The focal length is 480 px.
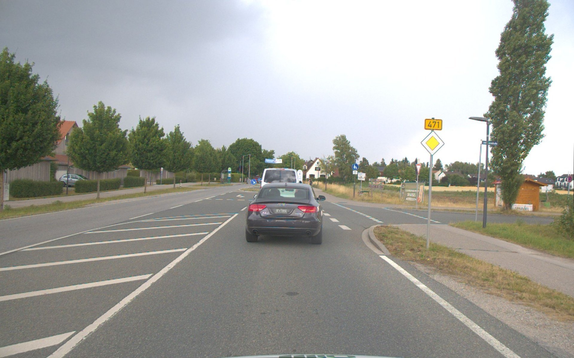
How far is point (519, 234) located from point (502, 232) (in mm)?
892

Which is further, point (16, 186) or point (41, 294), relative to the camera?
point (16, 186)

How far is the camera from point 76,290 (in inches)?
254

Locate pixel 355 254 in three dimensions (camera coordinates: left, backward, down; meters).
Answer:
(-1.29, -9.82, 1.52)

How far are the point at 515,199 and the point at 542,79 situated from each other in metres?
10.7

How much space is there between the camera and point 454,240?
46.9 ft

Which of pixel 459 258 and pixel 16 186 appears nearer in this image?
pixel 459 258

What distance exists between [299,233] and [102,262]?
4.02 meters

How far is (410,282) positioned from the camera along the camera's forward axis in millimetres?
7264

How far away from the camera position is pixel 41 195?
38.4 m

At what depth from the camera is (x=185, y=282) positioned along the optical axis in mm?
7033

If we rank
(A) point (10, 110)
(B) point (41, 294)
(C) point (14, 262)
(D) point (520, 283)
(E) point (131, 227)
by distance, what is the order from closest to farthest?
(B) point (41, 294)
(D) point (520, 283)
(C) point (14, 262)
(E) point (131, 227)
(A) point (10, 110)

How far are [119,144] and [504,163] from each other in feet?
86.5

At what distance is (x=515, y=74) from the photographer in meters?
31.2

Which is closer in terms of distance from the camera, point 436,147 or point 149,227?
point 436,147

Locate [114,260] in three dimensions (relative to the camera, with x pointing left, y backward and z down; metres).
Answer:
(3.32, -9.06, 1.51)

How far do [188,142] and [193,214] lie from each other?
41.1 m

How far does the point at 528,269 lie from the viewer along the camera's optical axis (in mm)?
9698

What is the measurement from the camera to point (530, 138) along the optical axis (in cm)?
3050

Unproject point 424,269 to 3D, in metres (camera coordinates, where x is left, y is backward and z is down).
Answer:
(-2.31, -8.38, 1.55)

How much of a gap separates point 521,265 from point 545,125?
23110 millimetres

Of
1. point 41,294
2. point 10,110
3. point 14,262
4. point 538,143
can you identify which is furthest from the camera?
point 538,143

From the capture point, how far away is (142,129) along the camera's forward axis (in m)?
47.1
